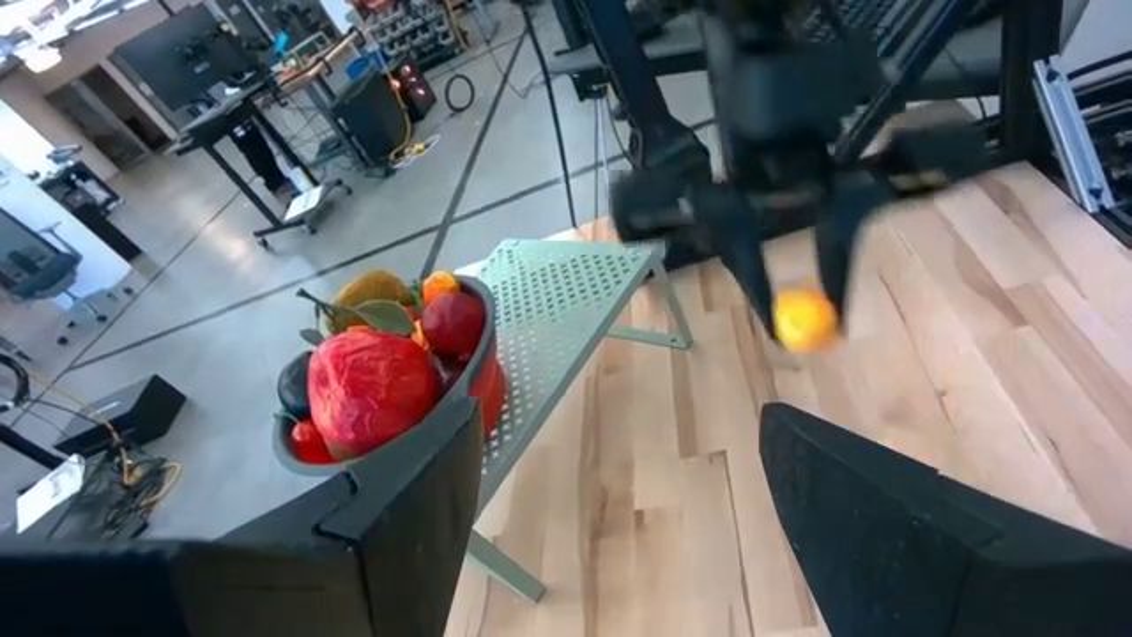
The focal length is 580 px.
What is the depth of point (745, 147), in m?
0.30
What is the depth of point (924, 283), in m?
0.55
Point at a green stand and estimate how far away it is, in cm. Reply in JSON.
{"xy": [566, 328], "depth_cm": 51.2}
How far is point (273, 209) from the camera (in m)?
4.47
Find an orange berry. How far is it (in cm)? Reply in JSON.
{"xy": [805, 319], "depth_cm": 28.5}
